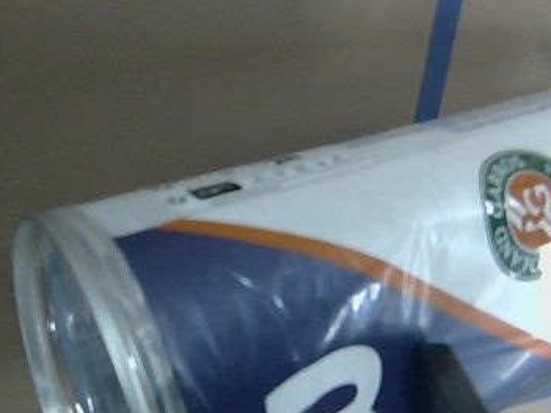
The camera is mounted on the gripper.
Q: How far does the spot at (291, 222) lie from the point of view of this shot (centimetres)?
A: 13.5 centimetres
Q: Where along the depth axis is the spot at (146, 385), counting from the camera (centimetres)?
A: 11.4 centimetres
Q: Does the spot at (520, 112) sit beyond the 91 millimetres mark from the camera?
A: yes
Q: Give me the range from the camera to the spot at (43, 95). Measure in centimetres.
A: 16.3 centimetres
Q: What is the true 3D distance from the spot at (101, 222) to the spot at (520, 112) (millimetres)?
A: 110 millimetres
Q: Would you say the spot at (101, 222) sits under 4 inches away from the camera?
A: no
